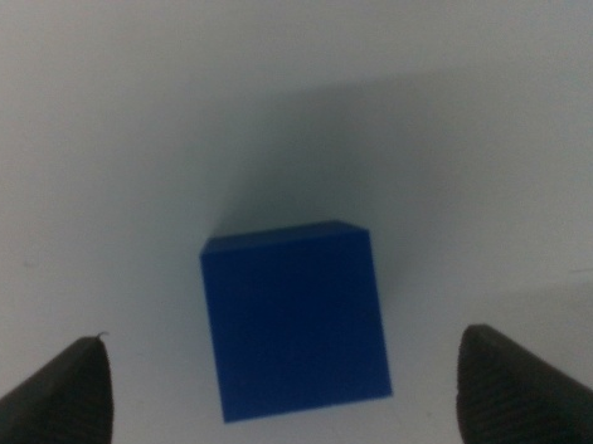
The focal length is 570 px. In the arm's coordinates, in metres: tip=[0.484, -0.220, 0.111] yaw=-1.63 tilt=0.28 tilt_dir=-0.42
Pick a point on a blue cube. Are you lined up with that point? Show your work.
Blue cube: at (295, 318)
Where the gripper would land: (266, 326)
Offset right in the picture ≈ 0.008 m
Offset up in the picture ≈ 0.001 m
Picture right, in the arm's axes = (cos(yaw), sin(yaw)) = (cos(-1.63), sin(-1.63)) = (-0.059, -0.998)
Picture up, in the arm's axes = (-sin(yaw), cos(yaw)) = (0.998, -0.059)
Move = offset right * picture right + offset up * picture up = 0.008 * (-0.059, -0.998) + 0.001 * (0.998, -0.059) = (0.001, -0.008) m
New position = tip + move = (0.484, -0.220) + (0.001, -0.008) = (0.485, -0.228) m
Length of the move = sqrt(0.001^2 + (-0.008)^2) = 0.008 m
Lined up (within 0.02 m)? 0.008 < 0.02, so yes
